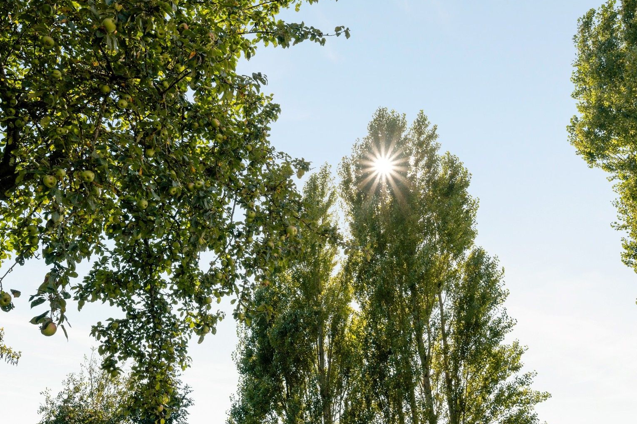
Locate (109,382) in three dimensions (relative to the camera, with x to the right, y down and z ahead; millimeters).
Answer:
(-14687, 11974, 28833)

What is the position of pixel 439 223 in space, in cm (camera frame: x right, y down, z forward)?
(424, 40, 1403)

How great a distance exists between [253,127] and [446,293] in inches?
421

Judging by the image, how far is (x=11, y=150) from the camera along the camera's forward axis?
13.6 ft

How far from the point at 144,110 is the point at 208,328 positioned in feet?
6.64

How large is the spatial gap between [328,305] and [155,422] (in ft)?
34.4

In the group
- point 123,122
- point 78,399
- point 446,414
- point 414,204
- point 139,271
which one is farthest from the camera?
point 78,399

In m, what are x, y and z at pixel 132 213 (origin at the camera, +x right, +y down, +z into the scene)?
(-1.57, 0.01, 3.46)

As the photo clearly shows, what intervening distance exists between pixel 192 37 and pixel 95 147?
43.0 inches

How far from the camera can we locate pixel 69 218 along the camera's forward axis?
268cm

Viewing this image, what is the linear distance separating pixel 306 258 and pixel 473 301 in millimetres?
5645

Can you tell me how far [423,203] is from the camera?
14.6m

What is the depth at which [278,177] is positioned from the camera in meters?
4.30

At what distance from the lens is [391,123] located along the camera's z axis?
16427mm

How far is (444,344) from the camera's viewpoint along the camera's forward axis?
41.5 feet

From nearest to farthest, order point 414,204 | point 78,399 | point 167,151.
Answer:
point 167,151 < point 414,204 < point 78,399

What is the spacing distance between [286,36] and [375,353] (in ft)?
35.9

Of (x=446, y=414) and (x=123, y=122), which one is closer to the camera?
(x=123, y=122)

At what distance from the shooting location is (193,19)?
4.28 meters

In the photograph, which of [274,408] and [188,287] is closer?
[188,287]

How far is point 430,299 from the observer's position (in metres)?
13.2

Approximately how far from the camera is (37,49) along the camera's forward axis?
5.01 meters
